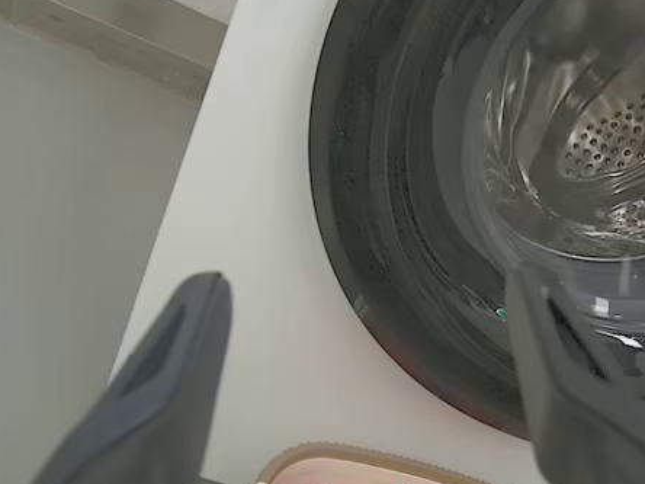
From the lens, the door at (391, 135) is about 415 mm away.
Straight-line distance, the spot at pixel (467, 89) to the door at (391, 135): 54 mm.
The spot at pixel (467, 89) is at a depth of 418 mm.
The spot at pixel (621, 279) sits 530 mm from the camera.
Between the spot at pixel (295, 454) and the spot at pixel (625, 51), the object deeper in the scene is the spot at pixel (295, 454).
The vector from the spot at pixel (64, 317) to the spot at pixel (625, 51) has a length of 570 mm.
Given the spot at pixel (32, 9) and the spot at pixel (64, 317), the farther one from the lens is the spot at pixel (32, 9).
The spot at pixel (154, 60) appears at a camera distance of 1103 mm.
